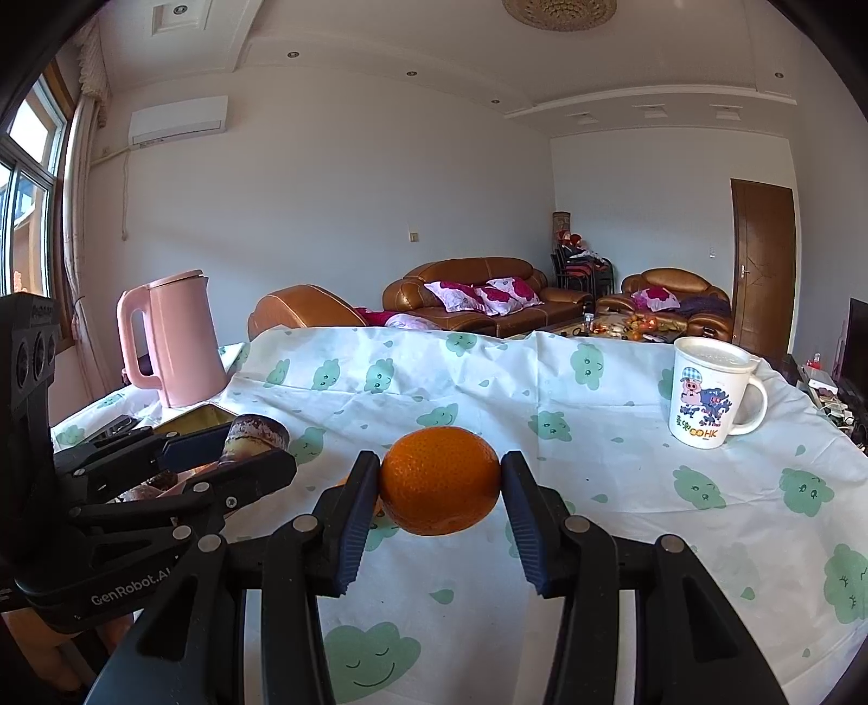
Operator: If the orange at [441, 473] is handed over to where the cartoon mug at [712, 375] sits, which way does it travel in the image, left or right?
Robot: right
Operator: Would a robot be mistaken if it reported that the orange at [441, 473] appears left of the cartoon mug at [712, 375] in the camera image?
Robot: no
